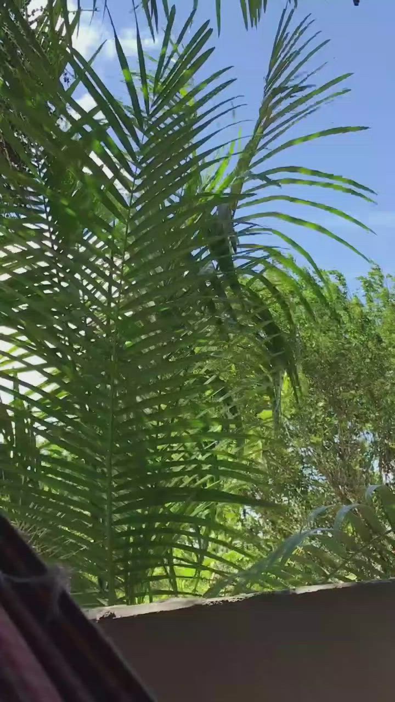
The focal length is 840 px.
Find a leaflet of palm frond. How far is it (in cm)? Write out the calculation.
Location: (274, 339)
Endpoints: (249, 288), (296, 388)
Span in the image = sqrt((296 - 249)**2 + (388 - 288)**2) = 110 px
Real span ~ 38.0 cm
Depth = focal length * real span / span in the image = 840 * 38.0 / 110 = 290.2 cm
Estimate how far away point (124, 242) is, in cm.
228.0
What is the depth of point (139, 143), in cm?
233.8
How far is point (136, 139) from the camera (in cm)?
233.4
